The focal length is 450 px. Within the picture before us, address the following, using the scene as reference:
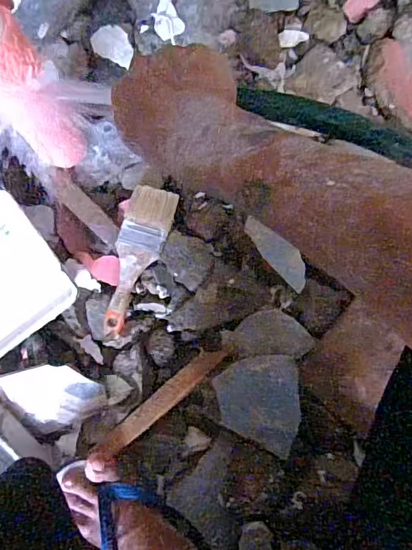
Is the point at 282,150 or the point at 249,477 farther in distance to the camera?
the point at 249,477

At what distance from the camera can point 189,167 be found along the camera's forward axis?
26.7 centimetres

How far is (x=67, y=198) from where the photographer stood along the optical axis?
587mm

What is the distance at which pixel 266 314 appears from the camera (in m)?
0.59

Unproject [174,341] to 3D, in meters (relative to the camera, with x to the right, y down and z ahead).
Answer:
(-0.041, 0.087, 0.589)

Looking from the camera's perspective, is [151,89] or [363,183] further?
[151,89]

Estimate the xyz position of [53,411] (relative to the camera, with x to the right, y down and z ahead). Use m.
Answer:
(-0.197, 0.176, 0.570)

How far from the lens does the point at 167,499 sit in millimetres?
535

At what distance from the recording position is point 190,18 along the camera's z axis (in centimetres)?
62.7

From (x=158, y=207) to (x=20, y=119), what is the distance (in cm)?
18.4

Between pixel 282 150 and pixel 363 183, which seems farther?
pixel 282 150

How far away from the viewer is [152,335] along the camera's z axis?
23.01 inches

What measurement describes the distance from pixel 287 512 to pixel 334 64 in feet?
1.84

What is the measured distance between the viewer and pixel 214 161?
0.26m

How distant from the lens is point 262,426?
0.55m

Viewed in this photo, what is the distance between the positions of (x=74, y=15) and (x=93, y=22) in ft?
0.09

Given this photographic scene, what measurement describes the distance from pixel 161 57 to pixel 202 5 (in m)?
0.39

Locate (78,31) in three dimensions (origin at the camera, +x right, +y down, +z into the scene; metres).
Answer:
(-0.179, -0.341, 0.632)

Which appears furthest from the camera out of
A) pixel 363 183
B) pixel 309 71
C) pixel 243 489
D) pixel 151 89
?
pixel 309 71

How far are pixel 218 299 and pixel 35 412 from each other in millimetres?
276

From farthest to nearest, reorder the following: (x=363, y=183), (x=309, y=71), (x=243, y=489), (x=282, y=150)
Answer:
1. (x=309, y=71)
2. (x=243, y=489)
3. (x=282, y=150)
4. (x=363, y=183)

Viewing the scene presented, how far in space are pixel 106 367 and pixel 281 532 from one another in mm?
290

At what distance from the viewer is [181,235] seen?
22.91 inches
